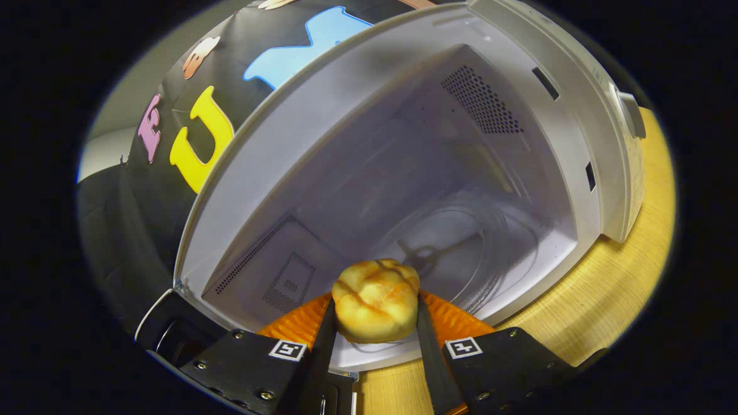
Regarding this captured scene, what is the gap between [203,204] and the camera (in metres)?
0.085

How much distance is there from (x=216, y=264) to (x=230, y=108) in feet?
1.636

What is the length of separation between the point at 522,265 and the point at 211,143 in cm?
66.7

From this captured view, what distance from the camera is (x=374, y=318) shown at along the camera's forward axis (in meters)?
0.099

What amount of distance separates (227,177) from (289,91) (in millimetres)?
54

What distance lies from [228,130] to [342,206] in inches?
15.27

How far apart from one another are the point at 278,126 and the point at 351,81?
0.125 feet

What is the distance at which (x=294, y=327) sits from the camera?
0.270 feet

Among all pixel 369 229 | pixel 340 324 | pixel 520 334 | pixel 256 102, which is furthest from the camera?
pixel 256 102

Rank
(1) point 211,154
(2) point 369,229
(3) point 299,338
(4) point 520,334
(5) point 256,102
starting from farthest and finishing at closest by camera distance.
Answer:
(1) point 211,154, (5) point 256,102, (2) point 369,229, (3) point 299,338, (4) point 520,334

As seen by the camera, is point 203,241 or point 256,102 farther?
point 256,102

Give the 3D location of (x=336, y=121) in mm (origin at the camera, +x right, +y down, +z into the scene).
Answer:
(-14, -42, 78)

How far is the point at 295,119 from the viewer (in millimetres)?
76

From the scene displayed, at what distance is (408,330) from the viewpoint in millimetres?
98

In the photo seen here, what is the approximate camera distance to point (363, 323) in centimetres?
9.8

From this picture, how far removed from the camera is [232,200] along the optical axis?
87 millimetres

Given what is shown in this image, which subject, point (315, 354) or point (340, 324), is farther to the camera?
point (340, 324)

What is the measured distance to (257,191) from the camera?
0.088m

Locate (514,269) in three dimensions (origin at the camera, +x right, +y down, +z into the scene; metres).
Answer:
(0.126, 0.061, 0.138)

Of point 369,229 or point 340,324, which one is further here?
point 369,229

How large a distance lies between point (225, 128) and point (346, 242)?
44.4cm

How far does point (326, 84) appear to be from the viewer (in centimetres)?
7.0

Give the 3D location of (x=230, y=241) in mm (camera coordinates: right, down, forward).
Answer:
(-79, 22, 96)
